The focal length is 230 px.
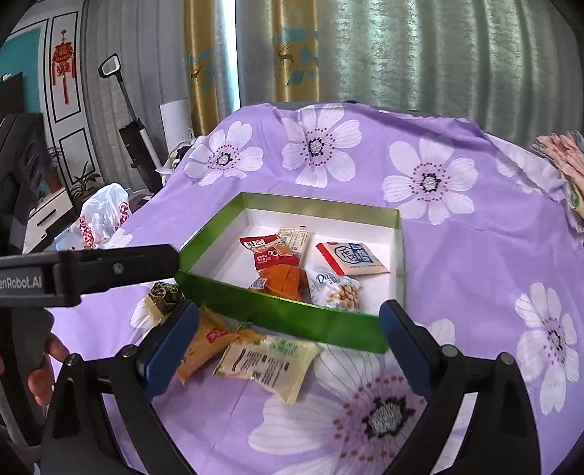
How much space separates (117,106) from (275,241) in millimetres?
1885

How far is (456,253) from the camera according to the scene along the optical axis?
324 millimetres

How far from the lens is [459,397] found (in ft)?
0.139

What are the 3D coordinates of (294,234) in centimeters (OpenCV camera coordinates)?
(0.3, -0.6, 37.5)

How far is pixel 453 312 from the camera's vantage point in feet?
0.783

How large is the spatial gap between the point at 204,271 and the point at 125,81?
175.1 cm

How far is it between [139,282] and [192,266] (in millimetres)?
214

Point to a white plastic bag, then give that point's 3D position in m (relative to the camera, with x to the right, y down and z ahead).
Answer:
(101, 217), at (-0.679, -0.070, 0.623)

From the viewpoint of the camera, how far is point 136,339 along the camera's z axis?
0.230m

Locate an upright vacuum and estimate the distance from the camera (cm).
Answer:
[135,141], 104.0 cm

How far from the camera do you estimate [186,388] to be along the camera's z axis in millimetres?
189

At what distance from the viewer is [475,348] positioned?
193mm

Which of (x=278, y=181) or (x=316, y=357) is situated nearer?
(x=316, y=357)

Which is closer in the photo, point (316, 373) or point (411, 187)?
point (316, 373)

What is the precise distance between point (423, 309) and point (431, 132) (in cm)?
40.3

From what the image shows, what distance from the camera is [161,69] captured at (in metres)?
0.954

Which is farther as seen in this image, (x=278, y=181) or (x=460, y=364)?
(x=278, y=181)

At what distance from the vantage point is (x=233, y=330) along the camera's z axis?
25.3 centimetres

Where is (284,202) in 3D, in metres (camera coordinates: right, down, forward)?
(-0.013, -0.058, 0.381)
